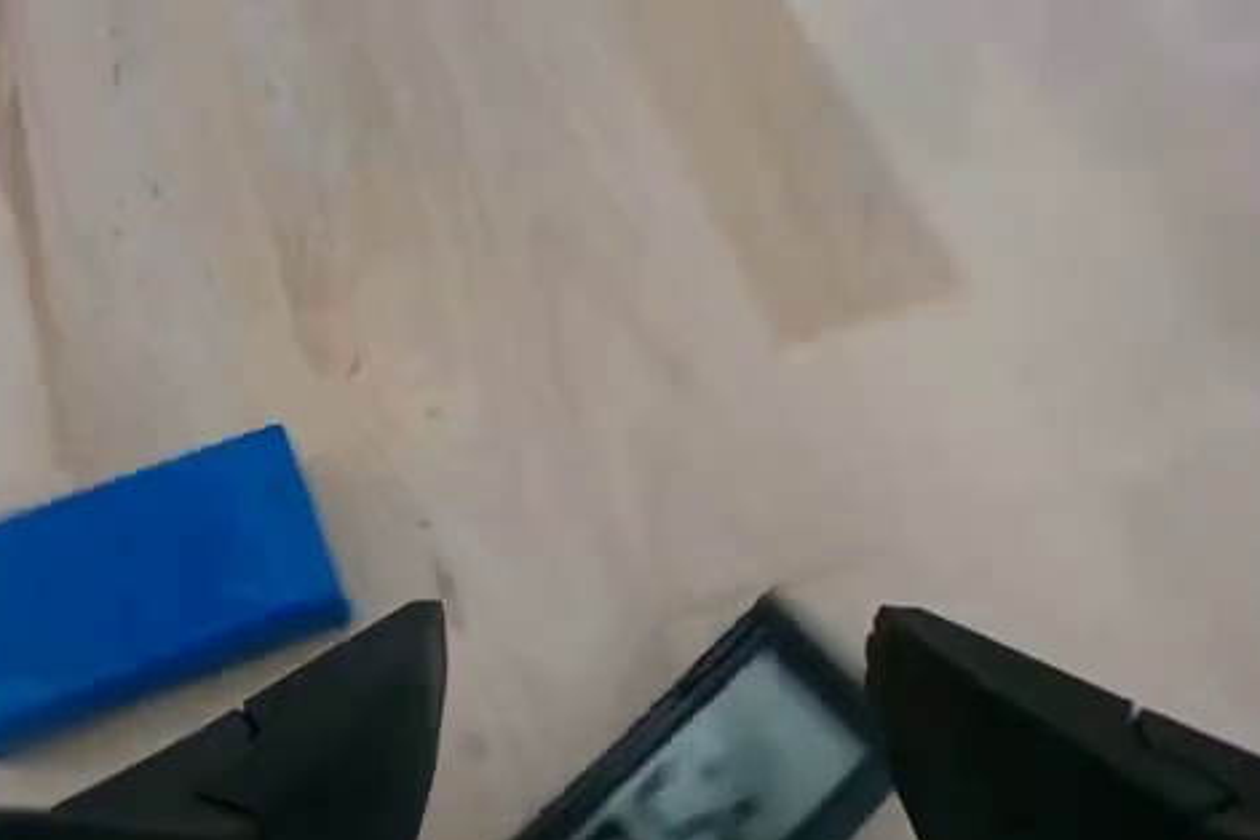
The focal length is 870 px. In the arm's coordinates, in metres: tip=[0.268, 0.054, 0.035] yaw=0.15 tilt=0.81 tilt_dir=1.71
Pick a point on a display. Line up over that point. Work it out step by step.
Display: pixel (712, 801)
Going straight down, the gripper lands at: (627, 703)
Error right in the picture: about 0.012 m
Error up in the picture: about -0.017 m
Picture right, in the arm's axes = (cos(yaw), sin(yaw)) = (cos(0.15), sin(0.15)) = (0.989, 0.149)
Picture up, in the arm's axes = (-sin(yaw), cos(yaw)) = (-0.149, 0.989)
Move = error right * picture right + error up * picture up = 0.012 * (0.989, 0.149) + (-0.017) * (-0.149, 0.989) = (0.014, -0.015) m
Goal = tip + move = (0.268, 0.054) + (0.014, -0.015) = (0.282, 0.039) m
Length of the move = sqrt(0.014^2 + (-0.015)^2) = 0.021 m
Already lined up (within 0.02 m)? 0.021 >= 0.02, so no
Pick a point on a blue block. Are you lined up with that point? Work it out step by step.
Blue block: pixel (124, 581)
Going straight down, the gripper lands at: (627, 703)
Error right in the picture: about -0.081 m
Error up in the picture: about 0.014 m
Picture right, in the arm's axes = (cos(yaw), sin(yaw)) = (cos(0.15), sin(0.15)) = (0.989, 0.149)
Picture up, in the arm's axes = (-sin(yaw), cos(yaw)) = (-0.149, 0.989)
Move = error right * picture right + error up * picture up = -0.081 * (0.989, 0.149) + 0.014 * (-0.149, 0.989) = (-0.082, 0.002) m
Goal = tip + move = (0.268, 0.054) + (-0.082, 0.002) = (0.186, 0.056) m
Length of the move = sqrt((-0.082)^2 + 0.002^2) = 0.082 m
Lined up (within 0.02 m)? 0.082 >= 0.02, so no
